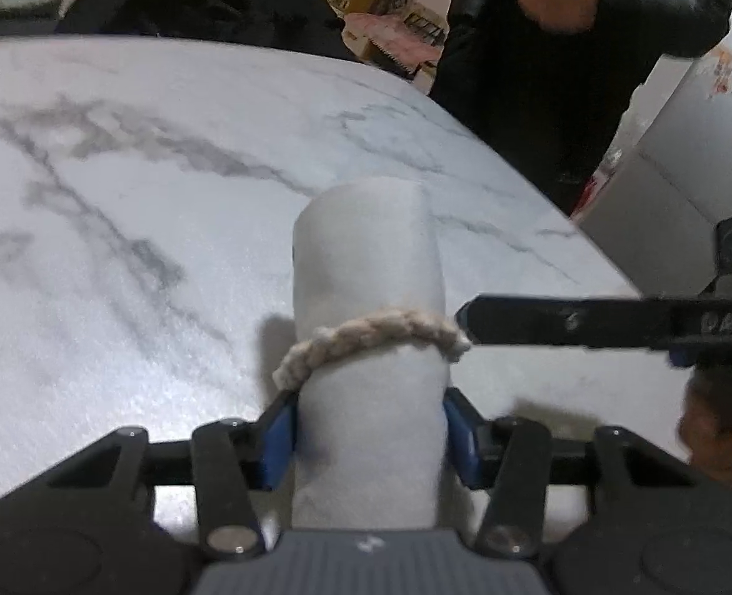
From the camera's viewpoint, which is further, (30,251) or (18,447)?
(30,251)

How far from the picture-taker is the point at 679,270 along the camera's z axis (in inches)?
61.86

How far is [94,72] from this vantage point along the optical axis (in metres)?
0.28

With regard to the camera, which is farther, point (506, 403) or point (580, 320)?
point (506, 403)

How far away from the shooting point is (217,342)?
17.4 cm

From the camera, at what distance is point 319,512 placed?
0.11 m

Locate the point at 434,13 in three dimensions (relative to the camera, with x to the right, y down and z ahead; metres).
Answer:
(0.466, -1.942, 2.748)

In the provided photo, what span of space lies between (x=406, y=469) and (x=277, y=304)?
0.360 feet

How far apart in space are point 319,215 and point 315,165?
176mm

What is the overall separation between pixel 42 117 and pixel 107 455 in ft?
0.78

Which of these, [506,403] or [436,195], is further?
[436,195]

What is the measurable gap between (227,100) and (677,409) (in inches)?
16.98

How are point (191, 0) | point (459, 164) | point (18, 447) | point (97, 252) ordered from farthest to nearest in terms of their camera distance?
1. point (191, 0)
2. point (459, 164)
3. point (97, 252)
4. point (18, 447)

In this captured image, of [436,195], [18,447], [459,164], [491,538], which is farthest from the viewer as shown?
[459,164]

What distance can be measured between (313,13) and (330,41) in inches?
3.02

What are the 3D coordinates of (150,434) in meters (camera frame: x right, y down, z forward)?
(-0.070, 0.044, 0.135)

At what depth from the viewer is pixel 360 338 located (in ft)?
0.40

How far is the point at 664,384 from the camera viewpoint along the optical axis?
32.4cm

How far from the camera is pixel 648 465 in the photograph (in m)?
0.08

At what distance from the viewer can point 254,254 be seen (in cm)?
21.9

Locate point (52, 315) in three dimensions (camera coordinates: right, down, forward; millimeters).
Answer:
(-116, 7, 145)

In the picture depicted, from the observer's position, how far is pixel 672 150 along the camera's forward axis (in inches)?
59.60

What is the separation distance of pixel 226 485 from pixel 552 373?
228 millimetres
